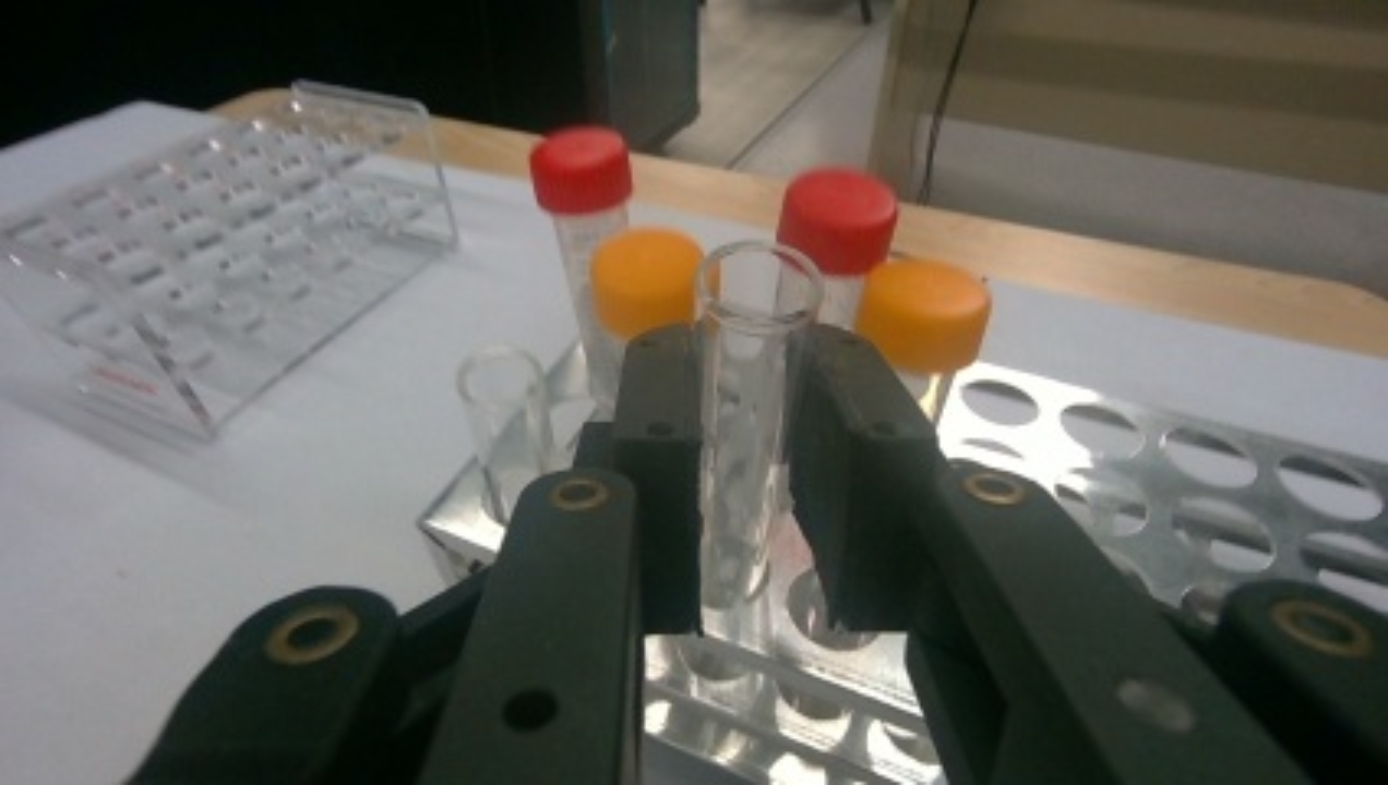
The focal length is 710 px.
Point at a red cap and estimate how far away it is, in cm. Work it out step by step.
Location: (581, 161)
Edge pixels: (531, 176), (625, 163)
Size in the image = √((625 - 531)² + (176 - 163)²) = 95 px
True size ≈ 2.0 cm
Distance = focal length × true size / size in the image = 710 × 2.0 / 95 = 14.9 cm
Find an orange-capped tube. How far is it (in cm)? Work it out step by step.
Location: (928, 302)
Edge pixels: (866, 293), (972, 358)
Size in the image = √((972 - 866)² + (358 - 293)²) = 124 px
True size ≈ 2.0 cm
Distance = focal length × true size / size in the image = 710 × 2.0 / 124 = 11.5 cm
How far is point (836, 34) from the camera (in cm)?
296.7
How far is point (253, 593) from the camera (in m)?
0.222
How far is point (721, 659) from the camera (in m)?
0.127
